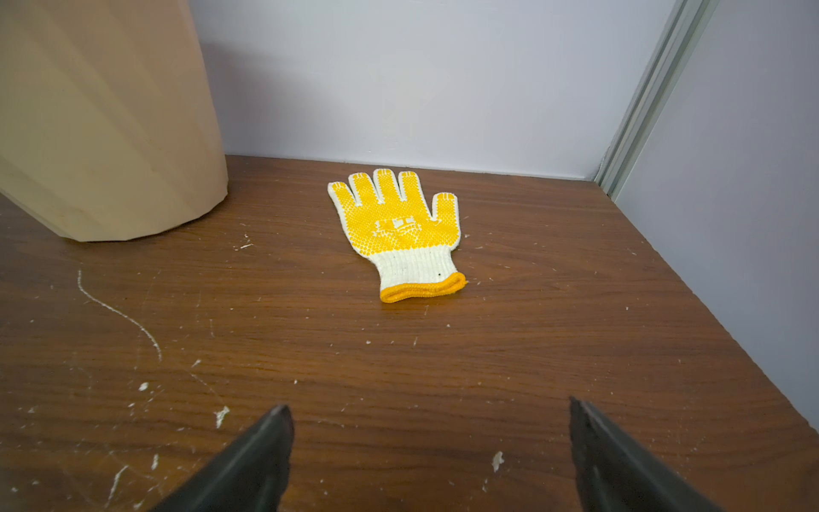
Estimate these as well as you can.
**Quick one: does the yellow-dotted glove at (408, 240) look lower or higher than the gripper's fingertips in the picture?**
Higher.

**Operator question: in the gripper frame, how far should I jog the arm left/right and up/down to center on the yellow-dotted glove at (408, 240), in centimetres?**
Left by 1.6 centimetres, then down by 2.8 centimetres.

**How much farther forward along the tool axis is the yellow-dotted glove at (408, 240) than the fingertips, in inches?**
8.1 inches.

